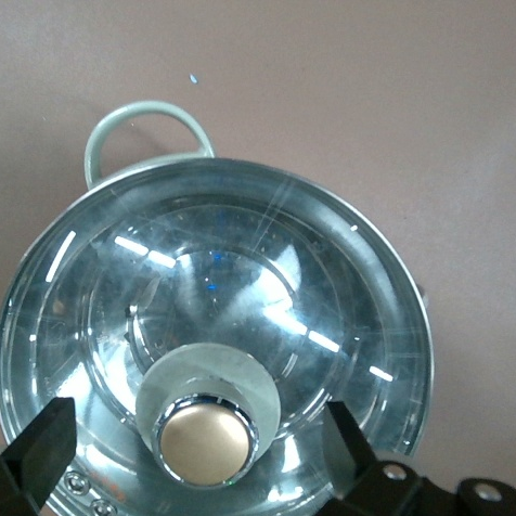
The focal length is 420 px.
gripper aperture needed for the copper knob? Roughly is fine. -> Around 4 cm.
